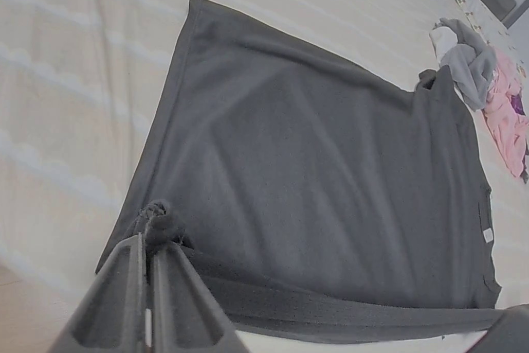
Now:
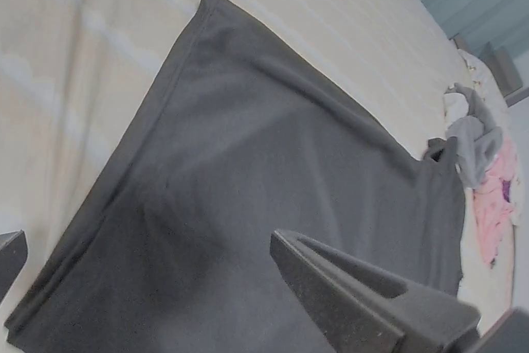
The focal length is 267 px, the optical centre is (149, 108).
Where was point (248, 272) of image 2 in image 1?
[271, 192]
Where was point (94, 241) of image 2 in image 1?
[154, 183]
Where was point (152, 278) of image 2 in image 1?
[200, 203]
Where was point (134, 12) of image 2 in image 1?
[143, 26]
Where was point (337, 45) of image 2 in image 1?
[311, 14]
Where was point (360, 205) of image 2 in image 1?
[357, 134]
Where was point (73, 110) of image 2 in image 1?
[118, 101]
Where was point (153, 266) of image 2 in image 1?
[199, 194]
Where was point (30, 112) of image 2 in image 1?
[88, 109]
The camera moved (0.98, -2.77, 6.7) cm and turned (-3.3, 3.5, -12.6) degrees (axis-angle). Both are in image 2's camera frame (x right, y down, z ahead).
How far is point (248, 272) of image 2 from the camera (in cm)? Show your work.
Match in image 1: (271, 192)
Lens distortion: too large to triangulate
Depth by eye ≈ 15.0 cm
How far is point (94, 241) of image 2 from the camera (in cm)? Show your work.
Match in image 1: (154, 183)
Lens distortion: too large to triangulate
Depth by eye ≈ 13.4 cm
